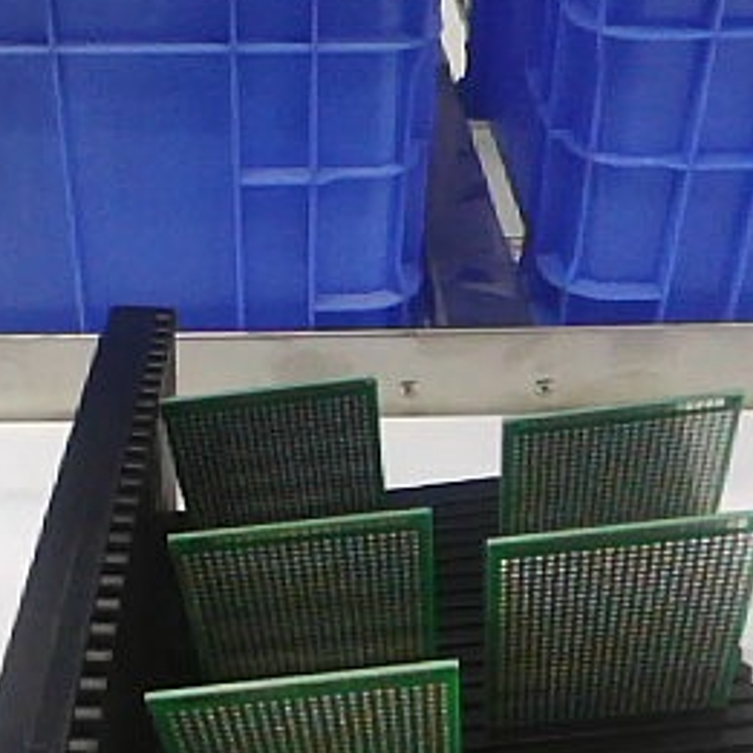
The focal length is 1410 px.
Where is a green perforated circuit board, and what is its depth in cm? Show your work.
Location: (624, 465)
Opposite edges: (502, 479), (732, 452)
Apparent span = sqrt((732 - 502)^2 + (479 - 452)^2) = 232 px
True span: about 6.2 cm
Distance from the camera = focal length * true span / apparent span = 1410 * 6.2 / 232 = 37.7 cm
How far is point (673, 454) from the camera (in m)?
0.378
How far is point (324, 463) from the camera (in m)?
0.403
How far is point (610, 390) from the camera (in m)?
0.590
